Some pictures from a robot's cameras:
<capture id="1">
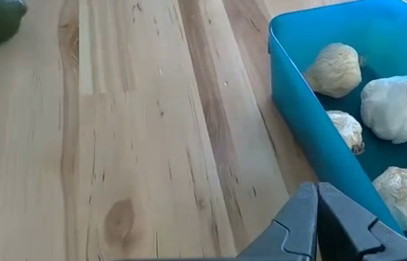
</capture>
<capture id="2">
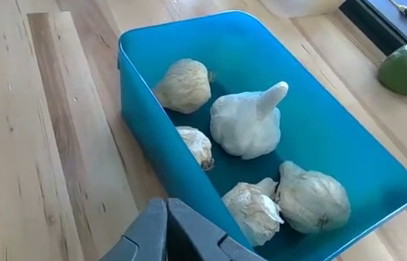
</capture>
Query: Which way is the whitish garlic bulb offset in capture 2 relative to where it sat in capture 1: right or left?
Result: left
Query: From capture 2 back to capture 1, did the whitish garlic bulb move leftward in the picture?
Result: no
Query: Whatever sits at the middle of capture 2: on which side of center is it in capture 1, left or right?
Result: right
